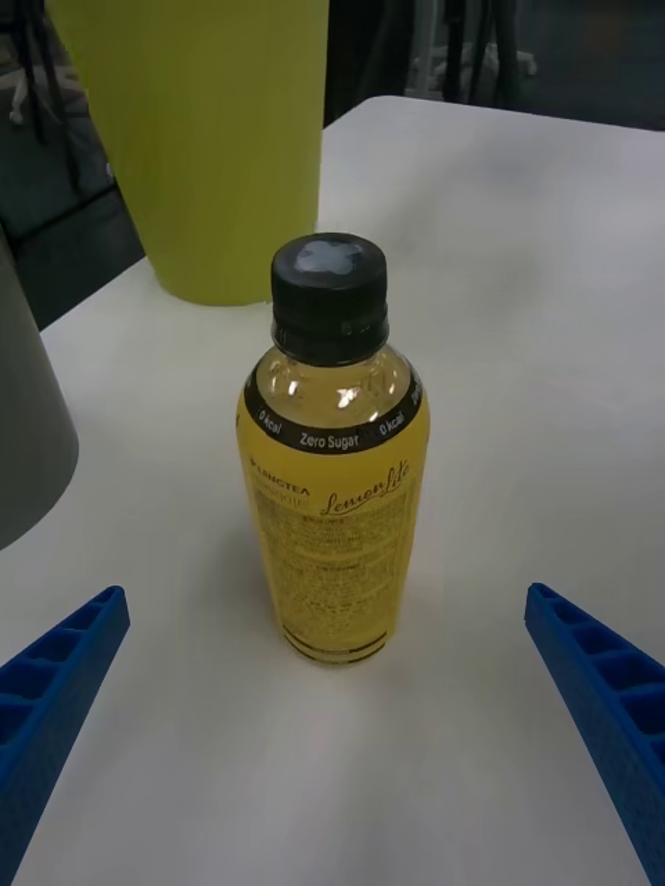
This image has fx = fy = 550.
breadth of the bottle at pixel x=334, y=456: 58 millimetres
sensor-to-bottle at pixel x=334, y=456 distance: 152 millimetres
